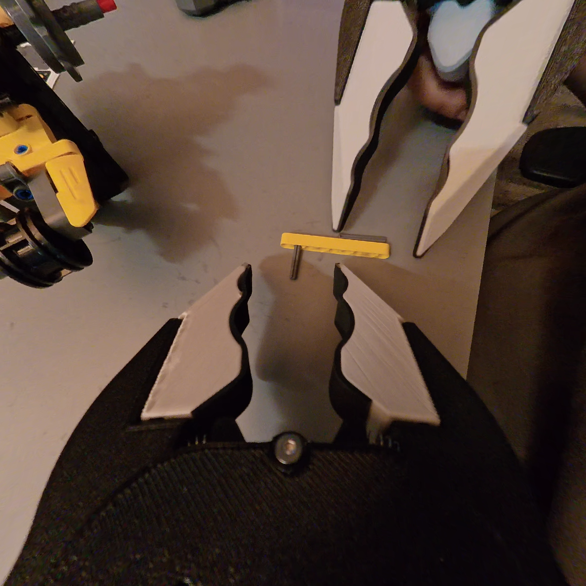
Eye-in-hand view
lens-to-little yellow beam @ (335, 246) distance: 16.0 cm
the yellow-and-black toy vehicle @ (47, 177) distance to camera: 10.6 cm
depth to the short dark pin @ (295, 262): 16.1 cm
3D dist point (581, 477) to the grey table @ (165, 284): 23.9 cm
